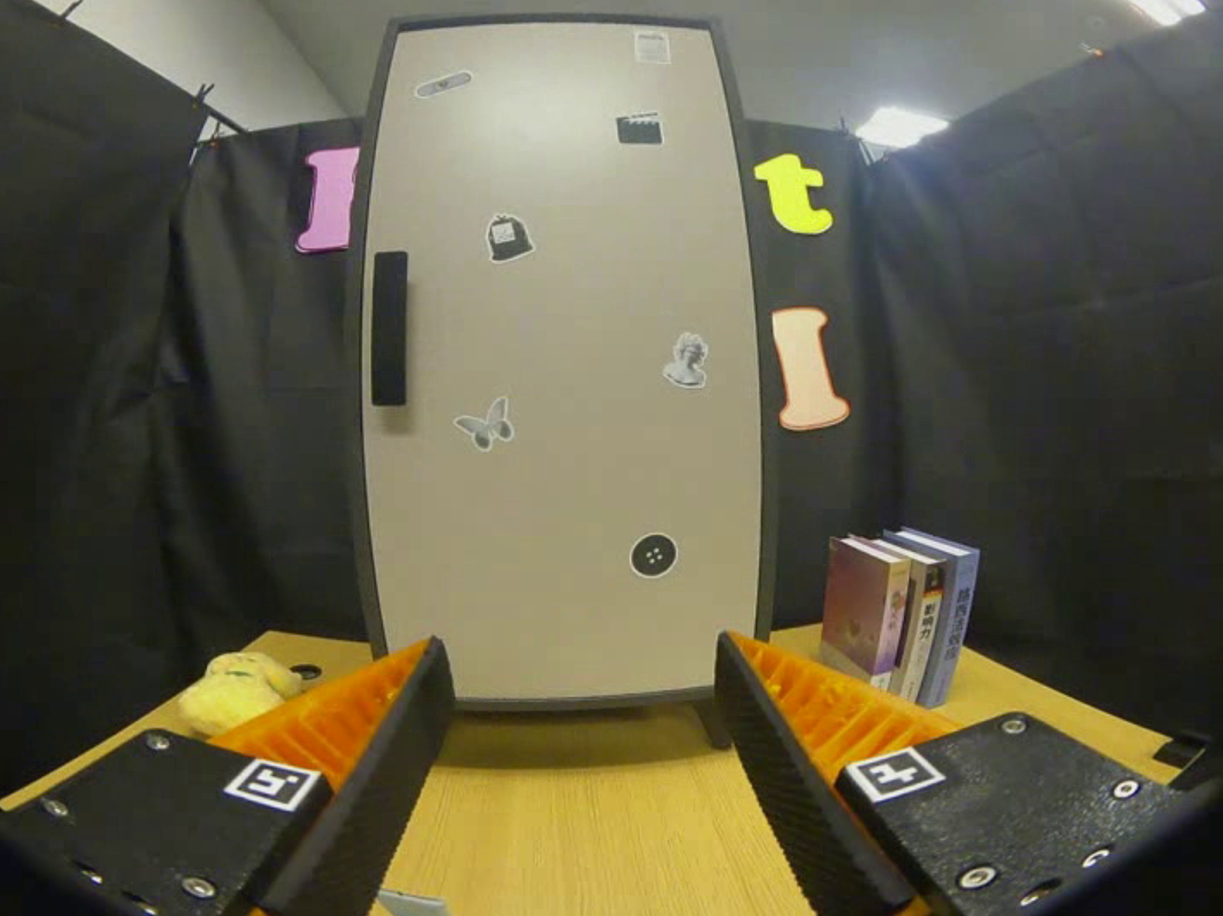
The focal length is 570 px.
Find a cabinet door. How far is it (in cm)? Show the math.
Position in the image: (561, 359)
Edges: (361, 366), (759, 357)
Apparent size = sqrt((759 - 361)^2 + (366 - 357)^2) = 398 px
Physical size ≈ 34.2 cm
Depth = focal length * physical size / apparent size = 570 * 34.2 / 398 = 49.0 cm
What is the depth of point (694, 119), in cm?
48.1
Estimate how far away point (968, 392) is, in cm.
101.5
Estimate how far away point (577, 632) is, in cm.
46.5
